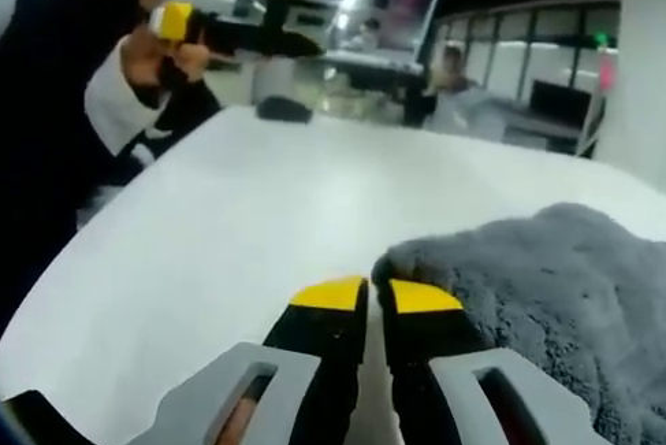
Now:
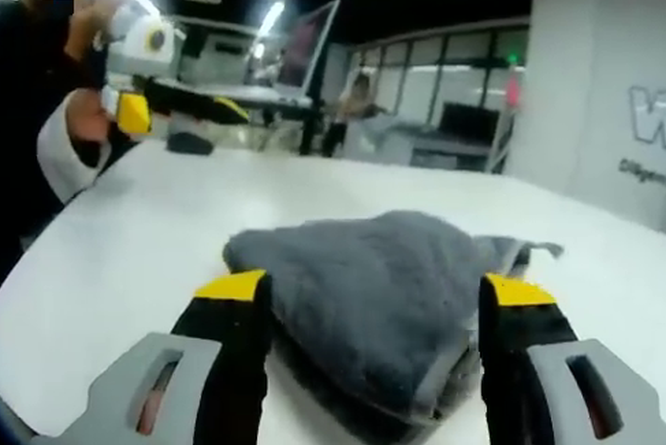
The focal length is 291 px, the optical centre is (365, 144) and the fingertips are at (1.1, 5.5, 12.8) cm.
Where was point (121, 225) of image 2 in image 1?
[199, 200]
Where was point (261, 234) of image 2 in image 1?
[446, 241]
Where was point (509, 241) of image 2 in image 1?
out of view
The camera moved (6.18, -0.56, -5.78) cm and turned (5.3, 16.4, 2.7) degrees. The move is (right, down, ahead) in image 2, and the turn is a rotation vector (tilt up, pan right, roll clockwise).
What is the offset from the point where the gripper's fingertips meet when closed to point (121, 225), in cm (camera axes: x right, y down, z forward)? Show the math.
Same point in image 1: (199, 200)
Lens distortion: too large to triangulate
Estimated depth ≈ 20.3 cm
Right of the camera ≈ -24.1 cm
Down from the camera ≈ 7.9 cm
Offset = (right, down, depth) − fingertips = (-24.1, 7.9, 20.3) − (1.1, 5.5, 12.8) = (-25.2, 2.4, 7.5) cm
Would the fingertips close on that exact spot? no
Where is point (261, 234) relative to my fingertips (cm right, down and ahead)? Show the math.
Same point in image 1: (446, 241)
Lens distortion: too large to triangulate
Estimated depth ≈ 16.7 cm
Right of the camera ≈ -6.4 cm
Down from the camera ≈ 5.6 cm
Offset = (right, down, depth) − fingertips = (-6.4, 5.6, 16.7) − (1.1, 5.5, 12.8) = (-7.5, 0.1, 3.9) cm
Would the fingertips close on that exact spot? no
